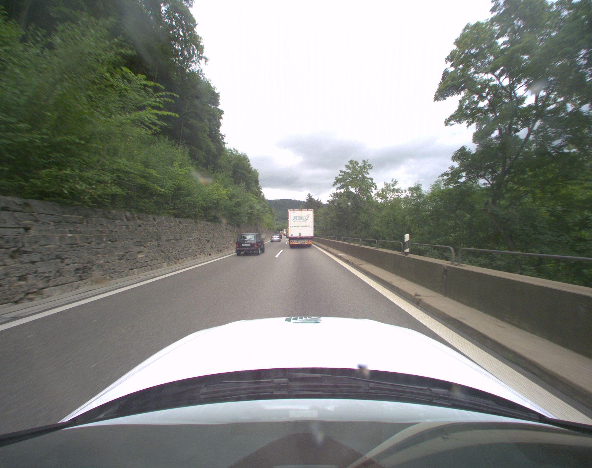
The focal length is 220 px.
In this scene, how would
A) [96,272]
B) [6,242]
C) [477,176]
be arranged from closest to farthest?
[6,242], [96,272], [477,176]

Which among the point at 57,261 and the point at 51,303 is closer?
the point at 51,303

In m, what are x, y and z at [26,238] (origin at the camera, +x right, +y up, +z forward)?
(-6.43, -0.15, 5.21)

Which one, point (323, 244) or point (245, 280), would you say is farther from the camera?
point (323, 244)

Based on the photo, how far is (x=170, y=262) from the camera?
34.4 feet

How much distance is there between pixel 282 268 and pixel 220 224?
435 inches

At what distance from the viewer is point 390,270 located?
7.91m

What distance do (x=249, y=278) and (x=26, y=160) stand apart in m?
6.36

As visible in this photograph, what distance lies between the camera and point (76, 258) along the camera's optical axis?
20.4 feet

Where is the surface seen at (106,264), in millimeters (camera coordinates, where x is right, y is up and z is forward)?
(-6212, -1008, 7117)

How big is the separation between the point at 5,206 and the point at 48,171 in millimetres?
1426

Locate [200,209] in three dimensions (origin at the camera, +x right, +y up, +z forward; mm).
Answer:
(-7193, 1654, 15964)

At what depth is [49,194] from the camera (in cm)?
624

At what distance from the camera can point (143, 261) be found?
873 centimetres

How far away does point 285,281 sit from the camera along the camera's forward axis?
285 inches

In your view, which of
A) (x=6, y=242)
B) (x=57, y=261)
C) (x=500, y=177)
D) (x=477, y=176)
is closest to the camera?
(x=6, y=242)

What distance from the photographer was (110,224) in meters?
7.68

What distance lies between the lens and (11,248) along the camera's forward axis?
4.92 m

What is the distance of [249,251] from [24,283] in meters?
10.2

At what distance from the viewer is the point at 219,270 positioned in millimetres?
9393

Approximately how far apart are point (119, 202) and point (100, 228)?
140 inches

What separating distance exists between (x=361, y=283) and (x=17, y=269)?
27.5 feet

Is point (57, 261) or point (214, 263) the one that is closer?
point (57, 261)
